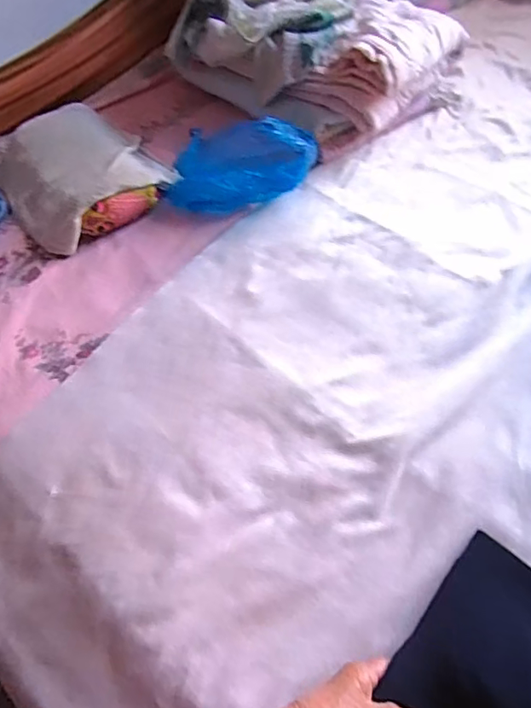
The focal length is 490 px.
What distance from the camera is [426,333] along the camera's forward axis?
0.698 metres

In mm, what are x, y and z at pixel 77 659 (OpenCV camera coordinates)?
(-194, 315, 511)

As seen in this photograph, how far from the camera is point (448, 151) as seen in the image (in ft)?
3.074

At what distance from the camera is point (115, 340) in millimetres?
716

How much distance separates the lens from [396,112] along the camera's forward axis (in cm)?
91.5

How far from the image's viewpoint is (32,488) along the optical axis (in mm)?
595

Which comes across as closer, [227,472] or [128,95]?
[227,472]

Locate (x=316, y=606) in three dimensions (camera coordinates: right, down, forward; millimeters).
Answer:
(54, 264, 516)

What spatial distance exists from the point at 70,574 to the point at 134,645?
10.5 cm

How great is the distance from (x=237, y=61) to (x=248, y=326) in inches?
22.11

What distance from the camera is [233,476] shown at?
591 millimetres

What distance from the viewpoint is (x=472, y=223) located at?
0.824m

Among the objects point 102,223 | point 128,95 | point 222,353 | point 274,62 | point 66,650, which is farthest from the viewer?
point 128,95

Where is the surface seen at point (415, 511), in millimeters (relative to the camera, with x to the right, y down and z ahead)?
(172, 180, 559)

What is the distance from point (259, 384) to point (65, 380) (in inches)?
10.76

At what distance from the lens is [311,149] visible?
0.830 meters

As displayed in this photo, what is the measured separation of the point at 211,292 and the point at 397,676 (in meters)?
0.534

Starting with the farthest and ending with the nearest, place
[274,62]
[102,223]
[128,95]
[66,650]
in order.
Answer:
[128,95] > [274,62] > [102,223] > [66,650]

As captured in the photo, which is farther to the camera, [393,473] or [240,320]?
[240,320]

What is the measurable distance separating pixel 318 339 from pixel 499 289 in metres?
0.288

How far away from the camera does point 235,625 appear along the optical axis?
506mm

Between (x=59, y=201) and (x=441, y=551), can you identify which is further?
(x=59, y=201)

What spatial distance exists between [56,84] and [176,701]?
115.8cm
